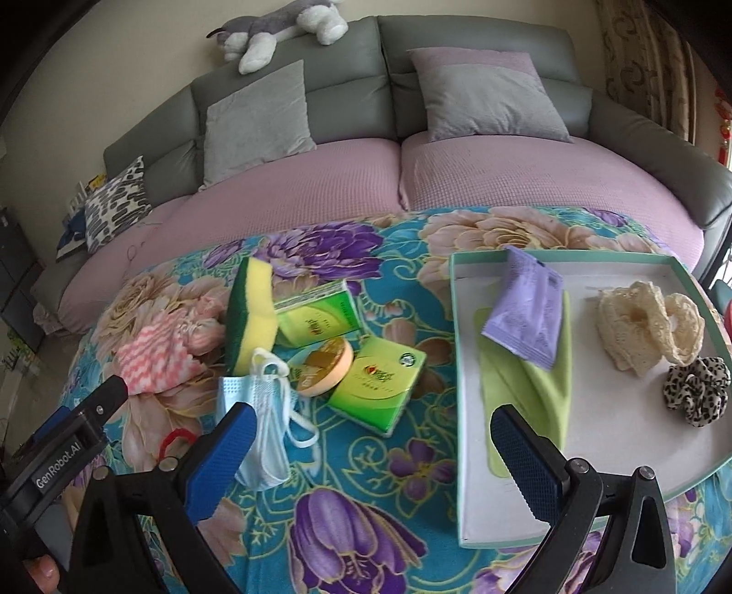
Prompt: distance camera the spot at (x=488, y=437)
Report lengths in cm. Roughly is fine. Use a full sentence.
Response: Along the camera's viewing axis, the spot at (x=488, y=437) is 16 cm out.

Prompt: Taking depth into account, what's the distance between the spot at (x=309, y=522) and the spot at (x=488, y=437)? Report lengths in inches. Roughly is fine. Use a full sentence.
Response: The straight-line distance between the spot at (x=309, y=522) and the spot at (x=488, y=437) is 5 in.

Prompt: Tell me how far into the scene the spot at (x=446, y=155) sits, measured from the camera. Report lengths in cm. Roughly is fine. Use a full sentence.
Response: The spot at (x=446, y=155) sits 49 cm from the camera.

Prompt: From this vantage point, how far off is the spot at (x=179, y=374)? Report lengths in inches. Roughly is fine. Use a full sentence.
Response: The distance from the camera to the spot at (x=179, y=374) is 9 in.

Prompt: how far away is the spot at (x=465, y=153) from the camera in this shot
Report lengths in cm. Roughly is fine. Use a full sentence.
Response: From the viewpoint of this photo, the spot at (x=465, y=153) is 48 cm away.

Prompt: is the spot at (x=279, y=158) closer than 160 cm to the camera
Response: Yes.

